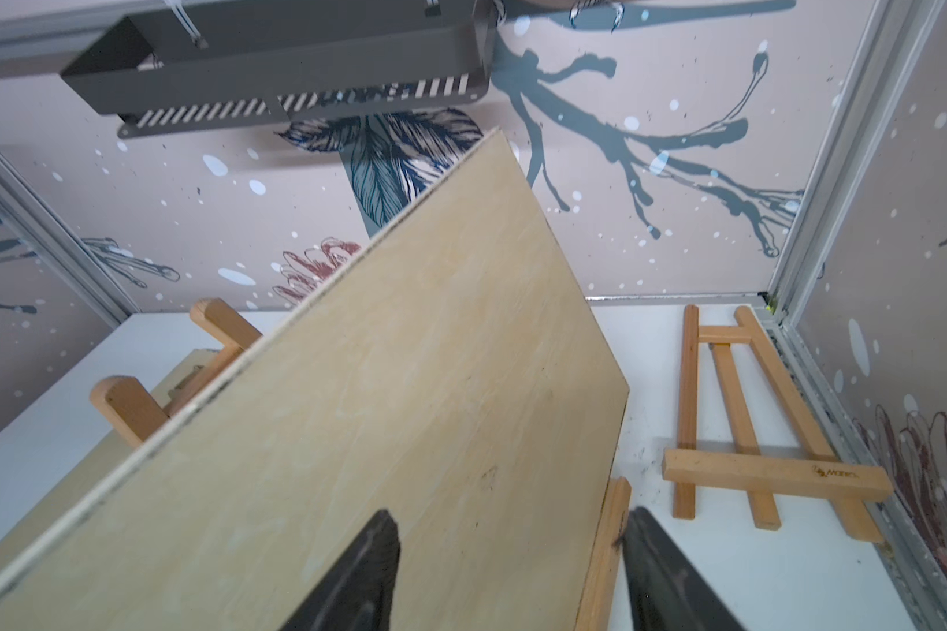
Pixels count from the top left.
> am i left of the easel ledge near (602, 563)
yes
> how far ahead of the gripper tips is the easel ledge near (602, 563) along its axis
approximately 138 mm
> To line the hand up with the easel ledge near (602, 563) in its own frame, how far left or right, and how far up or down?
right by 75 mm and down by 236 mm
